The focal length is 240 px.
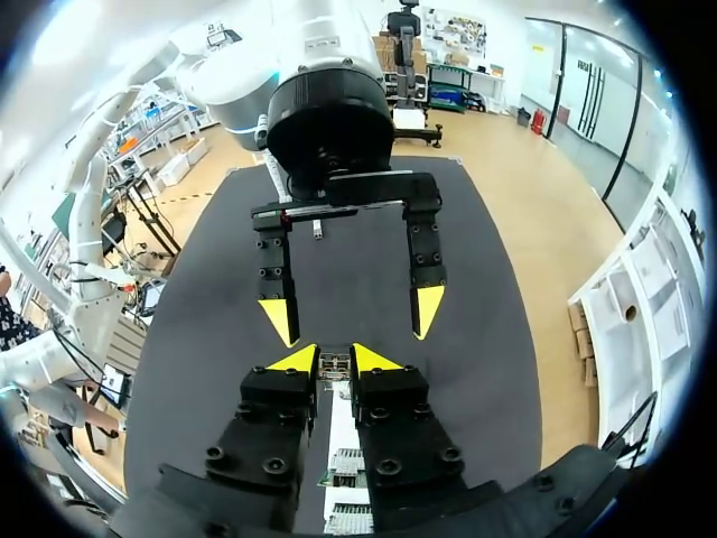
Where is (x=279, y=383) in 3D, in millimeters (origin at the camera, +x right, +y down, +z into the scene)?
(-23, 44, 74)

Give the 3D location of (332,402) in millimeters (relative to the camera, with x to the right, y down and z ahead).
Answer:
(-14, 181, 262)

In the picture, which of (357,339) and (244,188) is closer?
(357,339)

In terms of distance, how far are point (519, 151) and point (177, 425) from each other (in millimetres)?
3388

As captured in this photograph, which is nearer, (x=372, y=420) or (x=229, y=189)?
(x=372, y=420)

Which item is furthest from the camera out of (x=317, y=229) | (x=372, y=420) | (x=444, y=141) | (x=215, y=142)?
(x=215, y=142)

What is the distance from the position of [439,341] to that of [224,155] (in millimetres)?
3163

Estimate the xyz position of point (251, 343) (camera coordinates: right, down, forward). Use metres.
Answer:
(-0.136, 0.123, 0.318)

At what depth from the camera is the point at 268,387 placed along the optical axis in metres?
0.071

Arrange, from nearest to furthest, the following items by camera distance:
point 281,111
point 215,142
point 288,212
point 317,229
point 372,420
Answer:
1. point 372,420
2. point 281,111
3. point 288,212
4. point 317,229
5. point 215,142

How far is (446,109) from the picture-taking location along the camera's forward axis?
9.149ft

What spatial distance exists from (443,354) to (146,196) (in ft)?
12.192

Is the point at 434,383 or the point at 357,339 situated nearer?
the point at 434,383

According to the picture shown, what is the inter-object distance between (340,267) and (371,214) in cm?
13.5

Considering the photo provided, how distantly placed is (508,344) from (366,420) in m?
0.324

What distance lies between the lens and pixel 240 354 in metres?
0.307

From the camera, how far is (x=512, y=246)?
50.24 inches

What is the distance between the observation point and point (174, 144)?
3.460 metres

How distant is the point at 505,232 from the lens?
1.348 meters

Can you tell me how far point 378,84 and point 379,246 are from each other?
1.041 ft

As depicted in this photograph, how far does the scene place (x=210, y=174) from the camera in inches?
90.30

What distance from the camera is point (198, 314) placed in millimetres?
352

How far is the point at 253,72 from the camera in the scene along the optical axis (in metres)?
0.187
